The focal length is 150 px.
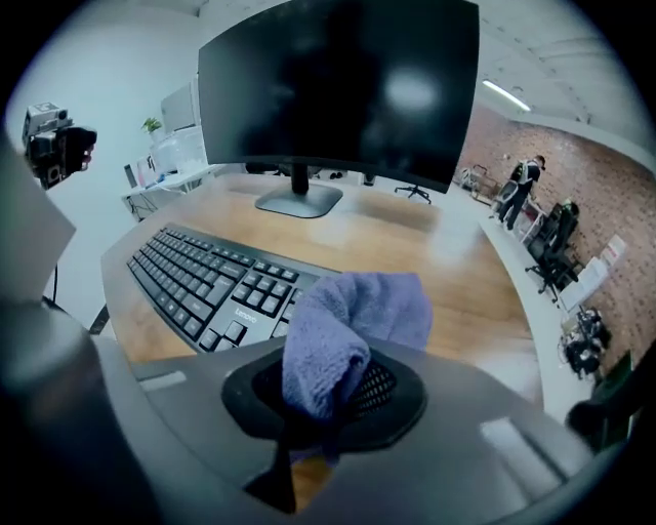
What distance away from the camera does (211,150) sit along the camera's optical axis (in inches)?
12.65

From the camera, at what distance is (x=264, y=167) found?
201.9 cm

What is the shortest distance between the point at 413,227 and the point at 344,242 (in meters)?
0.163

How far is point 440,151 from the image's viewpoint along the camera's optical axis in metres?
0.180

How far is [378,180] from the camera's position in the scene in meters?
2.922

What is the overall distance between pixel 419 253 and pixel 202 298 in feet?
1.013

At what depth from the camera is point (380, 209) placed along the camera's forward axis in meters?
0.343

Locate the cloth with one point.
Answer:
(354,313)

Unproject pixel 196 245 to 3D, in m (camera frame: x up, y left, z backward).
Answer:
(0.021, 0.210, -0.198)

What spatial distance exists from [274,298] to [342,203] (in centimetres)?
28.5

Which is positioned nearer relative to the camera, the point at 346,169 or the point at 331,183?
the point at 346,169

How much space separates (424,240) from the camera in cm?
26.3

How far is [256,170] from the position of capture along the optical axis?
2019mm

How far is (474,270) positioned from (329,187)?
395 mm

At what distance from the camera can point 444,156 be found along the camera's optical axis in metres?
0.182

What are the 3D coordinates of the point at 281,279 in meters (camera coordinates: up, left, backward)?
(-0.023, 0.053, -0.165)

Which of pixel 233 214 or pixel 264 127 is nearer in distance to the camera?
pixel 264 127

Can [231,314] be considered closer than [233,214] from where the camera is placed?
Yes
